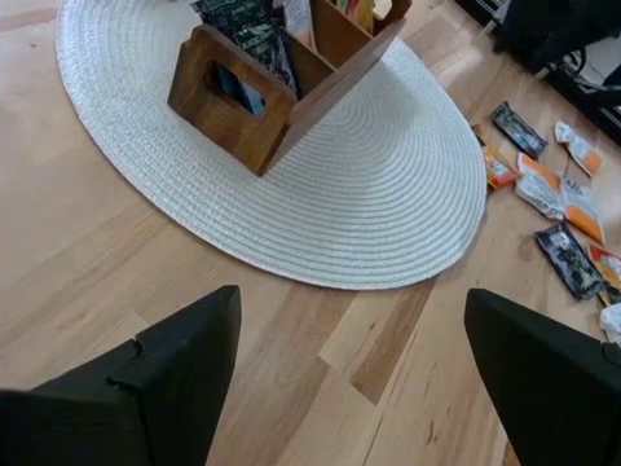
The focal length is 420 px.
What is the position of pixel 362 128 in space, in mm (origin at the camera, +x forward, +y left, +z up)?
(365, -46, 91)

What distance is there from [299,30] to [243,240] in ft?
0.59

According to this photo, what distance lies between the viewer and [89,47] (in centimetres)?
27.9

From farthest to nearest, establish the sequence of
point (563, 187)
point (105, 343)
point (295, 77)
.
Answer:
1. point (563, 187)
2. point (295, 77)
3. point (105, 343)

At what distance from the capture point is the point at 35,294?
19.3 centimetres

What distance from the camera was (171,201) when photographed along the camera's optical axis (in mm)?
247

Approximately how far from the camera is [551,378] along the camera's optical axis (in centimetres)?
7.3

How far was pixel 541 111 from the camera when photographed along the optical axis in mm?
576

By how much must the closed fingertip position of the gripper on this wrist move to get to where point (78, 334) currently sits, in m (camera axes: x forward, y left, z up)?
(0.083, 0.119, -0.026)

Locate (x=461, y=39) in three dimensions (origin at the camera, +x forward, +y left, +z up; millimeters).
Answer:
(584, -213, 274)

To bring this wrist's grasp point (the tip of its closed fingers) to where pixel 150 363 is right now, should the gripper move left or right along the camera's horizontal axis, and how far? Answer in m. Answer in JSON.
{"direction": "left", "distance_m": 0.039}

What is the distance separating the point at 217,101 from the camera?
26.4 centimetres

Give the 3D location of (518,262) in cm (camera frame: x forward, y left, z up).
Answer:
(36.5, -18.5, -2.6)

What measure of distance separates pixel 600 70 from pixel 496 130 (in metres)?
0.34

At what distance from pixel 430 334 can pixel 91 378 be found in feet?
0.82

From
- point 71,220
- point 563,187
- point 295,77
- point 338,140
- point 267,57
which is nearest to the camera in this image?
point 71,220

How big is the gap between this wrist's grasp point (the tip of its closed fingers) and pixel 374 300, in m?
0.17

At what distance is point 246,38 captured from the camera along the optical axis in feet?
0.85

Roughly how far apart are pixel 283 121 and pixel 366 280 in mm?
115

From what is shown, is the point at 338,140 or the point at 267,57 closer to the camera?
the point at 267,57

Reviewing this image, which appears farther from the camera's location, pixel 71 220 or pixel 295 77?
pixel 295 77

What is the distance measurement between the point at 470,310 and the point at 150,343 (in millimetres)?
75

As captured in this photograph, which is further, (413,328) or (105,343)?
(413,328)

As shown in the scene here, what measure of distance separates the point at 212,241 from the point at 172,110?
100 millimetres

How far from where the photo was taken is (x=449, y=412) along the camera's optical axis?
0.831 ft

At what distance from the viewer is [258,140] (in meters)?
0.27

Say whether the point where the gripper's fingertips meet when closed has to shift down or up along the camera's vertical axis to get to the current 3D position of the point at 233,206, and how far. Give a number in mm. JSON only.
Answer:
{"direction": "up", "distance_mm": 37}
